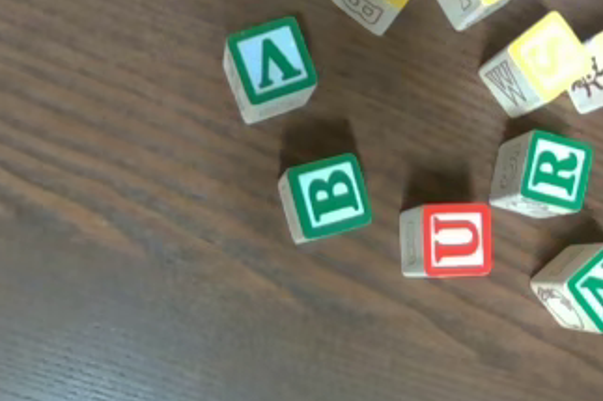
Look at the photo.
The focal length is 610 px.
Operator: Check whether the width of the wooden cube at (445,241) is under 20 mm.
Robot: Nope
Operator: How far from the wooden cube at (445,241) is the block at (587,286)?
Robot: 68 mm
Operator: What's the distance from my viewpoint to the wooden cube at (445,241)?
Robot: 254 mm
